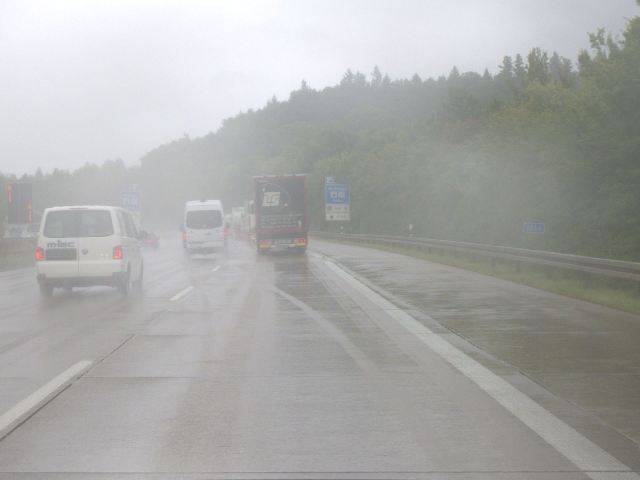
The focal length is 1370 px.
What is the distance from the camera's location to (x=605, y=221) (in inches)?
1753

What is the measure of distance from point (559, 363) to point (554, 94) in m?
30.0

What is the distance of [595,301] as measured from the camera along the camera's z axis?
83.1 feet

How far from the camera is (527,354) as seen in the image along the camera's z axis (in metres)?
35.9

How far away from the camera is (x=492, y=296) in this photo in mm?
36272

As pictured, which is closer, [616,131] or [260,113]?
[616,131]

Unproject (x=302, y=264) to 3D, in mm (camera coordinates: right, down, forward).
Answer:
(-856, 1189, 67050)

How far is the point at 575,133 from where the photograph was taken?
49992 millimetres

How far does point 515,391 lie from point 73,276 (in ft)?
52.4

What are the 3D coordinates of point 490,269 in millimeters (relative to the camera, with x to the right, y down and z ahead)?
(4859, 832, 39243)

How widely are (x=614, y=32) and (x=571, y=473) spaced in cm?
3448

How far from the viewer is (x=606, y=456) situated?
359 inches

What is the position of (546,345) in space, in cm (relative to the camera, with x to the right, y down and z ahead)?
(593, 275, 3602)

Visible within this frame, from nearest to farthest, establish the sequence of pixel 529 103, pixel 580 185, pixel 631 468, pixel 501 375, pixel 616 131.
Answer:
pixel 631 468 → pixel 501 375 → pixel 616 131 → pixel 580 185 → pixel 529 103

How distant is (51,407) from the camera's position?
11775mm

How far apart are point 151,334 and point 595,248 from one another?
21.4 meters

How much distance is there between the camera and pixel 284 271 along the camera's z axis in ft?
220

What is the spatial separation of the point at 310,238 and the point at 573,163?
2149cm

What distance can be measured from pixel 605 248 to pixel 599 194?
3.37 m

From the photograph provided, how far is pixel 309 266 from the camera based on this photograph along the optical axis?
220 feet

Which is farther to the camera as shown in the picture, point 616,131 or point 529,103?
point 529,103

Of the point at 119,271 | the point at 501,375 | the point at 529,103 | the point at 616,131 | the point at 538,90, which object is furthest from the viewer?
the point at 529,103

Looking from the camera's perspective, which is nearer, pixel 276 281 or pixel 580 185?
pixel 580 185
